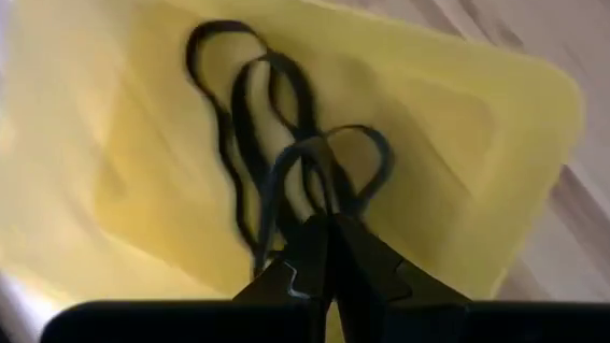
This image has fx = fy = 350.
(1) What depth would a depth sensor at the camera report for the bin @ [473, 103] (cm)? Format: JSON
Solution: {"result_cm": 17.9}
